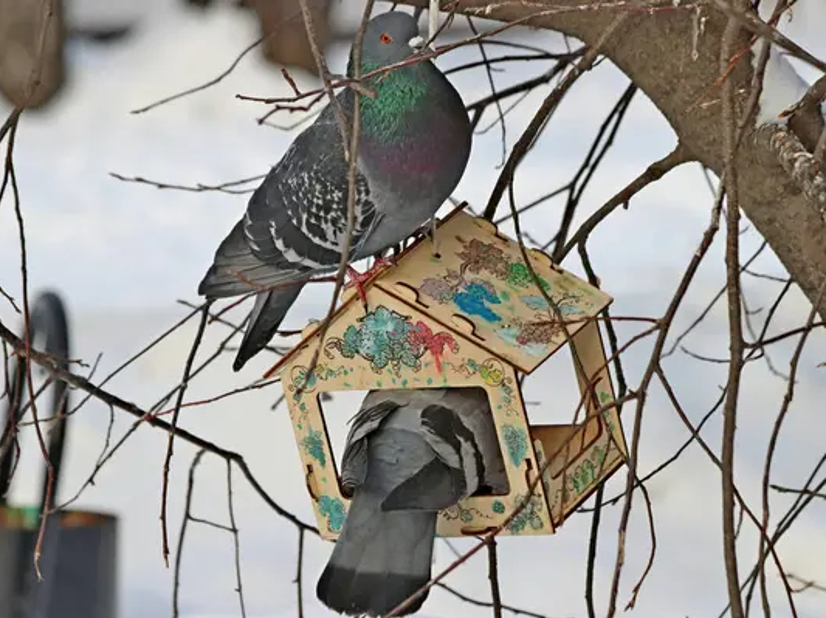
Q: Give me the width of the gray pigeon at (316, 185), please. Measure in feet. Answer in JSON.
A: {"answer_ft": 0.4}
Q: How wide does the bird feeder house at (467, 346) measure? Measure in feet. Answer in JSON.
A: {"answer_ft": 0.8}
Q: What depth does the camera see the gray pigeon at (316, 185) at? Measure in feet. Answer in JSON.
A: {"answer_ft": 5.2}
